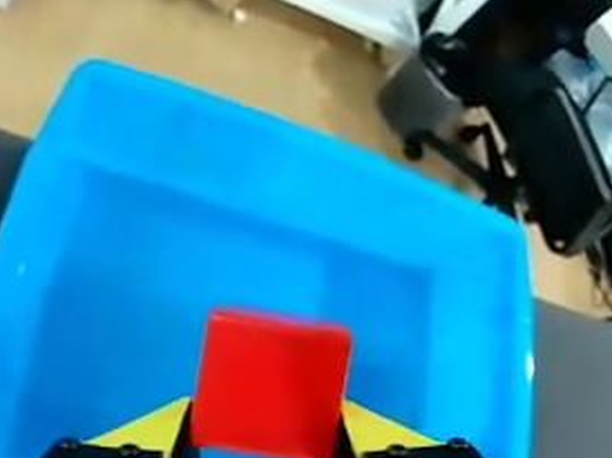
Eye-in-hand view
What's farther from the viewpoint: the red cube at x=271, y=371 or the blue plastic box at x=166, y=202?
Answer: blue plastic box
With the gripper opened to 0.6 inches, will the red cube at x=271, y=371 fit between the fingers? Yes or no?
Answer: No.
